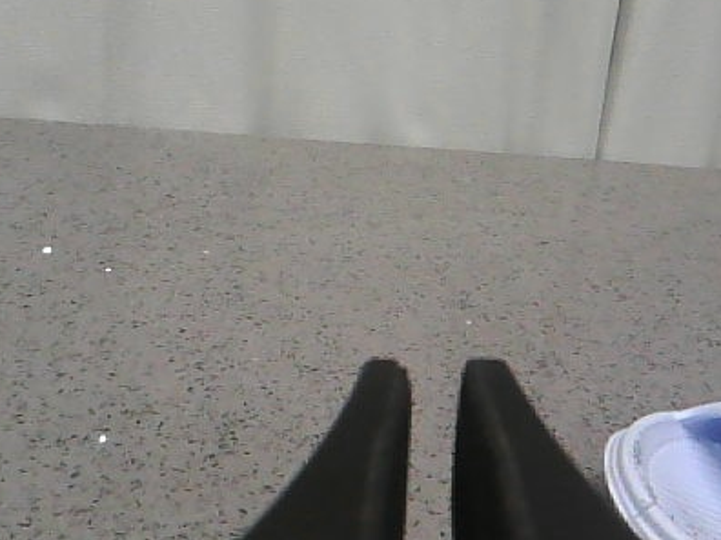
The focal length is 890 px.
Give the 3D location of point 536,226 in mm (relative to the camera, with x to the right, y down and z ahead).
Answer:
(103, -25, 521)

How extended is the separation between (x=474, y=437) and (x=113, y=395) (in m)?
0.272

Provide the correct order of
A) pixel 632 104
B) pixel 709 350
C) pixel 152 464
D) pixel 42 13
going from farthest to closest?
pixel 632 104
pixel 42 13
pixel 709 350
pixel 152 464

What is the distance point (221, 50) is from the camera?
579mm

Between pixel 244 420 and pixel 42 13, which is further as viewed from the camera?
pixel 42 13

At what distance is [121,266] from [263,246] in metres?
0.070

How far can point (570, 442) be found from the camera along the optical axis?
34.8cm

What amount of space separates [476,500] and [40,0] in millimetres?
534

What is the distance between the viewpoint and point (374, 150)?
61.3 cm

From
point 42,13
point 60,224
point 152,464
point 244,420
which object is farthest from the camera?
point 42,13

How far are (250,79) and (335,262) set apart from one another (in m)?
0.194

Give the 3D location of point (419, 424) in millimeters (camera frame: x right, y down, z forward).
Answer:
(23, 58, 348)

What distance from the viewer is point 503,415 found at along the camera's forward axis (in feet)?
0.319

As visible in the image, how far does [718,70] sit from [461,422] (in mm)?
609

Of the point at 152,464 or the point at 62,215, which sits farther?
the point at 62,215

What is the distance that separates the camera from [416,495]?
12.33 inches

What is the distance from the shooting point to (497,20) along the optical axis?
59.1 cm

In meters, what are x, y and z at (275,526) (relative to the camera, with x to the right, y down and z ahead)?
(-0.007, 0.021, 0.079)

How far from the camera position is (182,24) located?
0.567 m

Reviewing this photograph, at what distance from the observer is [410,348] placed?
39.3 centimetres

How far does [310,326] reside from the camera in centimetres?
40.1

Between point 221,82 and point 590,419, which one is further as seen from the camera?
point 221,82

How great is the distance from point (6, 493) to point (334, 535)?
9.81 inches
